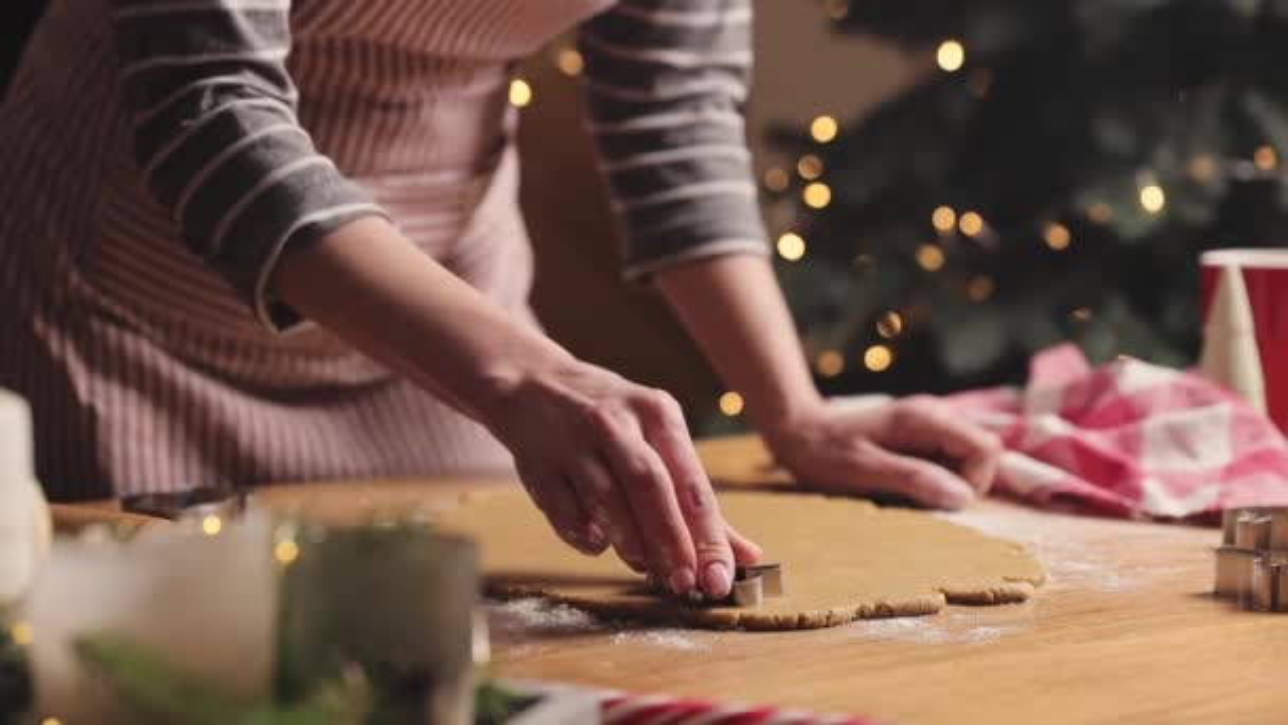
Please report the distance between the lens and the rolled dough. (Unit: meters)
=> 1.67 m
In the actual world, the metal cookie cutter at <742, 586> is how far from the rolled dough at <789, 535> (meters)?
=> 0.19 m
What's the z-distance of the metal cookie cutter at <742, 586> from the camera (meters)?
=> 1.48 m
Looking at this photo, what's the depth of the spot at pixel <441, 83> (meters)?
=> 1.91 m
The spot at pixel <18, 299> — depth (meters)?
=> 1.91 m
